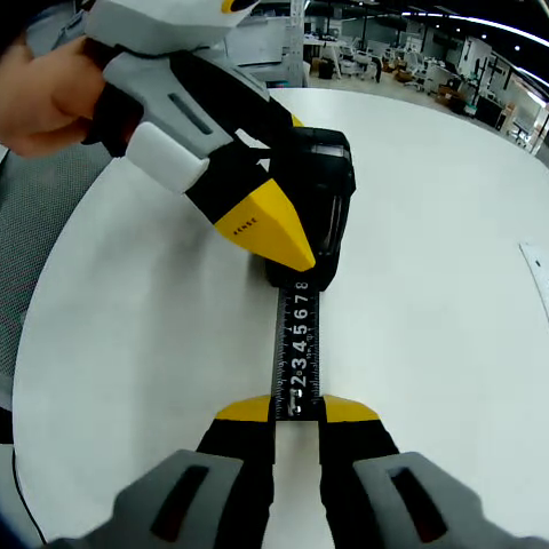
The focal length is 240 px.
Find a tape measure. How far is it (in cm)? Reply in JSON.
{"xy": [296, 376], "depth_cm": 11.7}
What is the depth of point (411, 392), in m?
0.13
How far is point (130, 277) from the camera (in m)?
0.16
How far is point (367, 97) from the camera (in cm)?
39.9
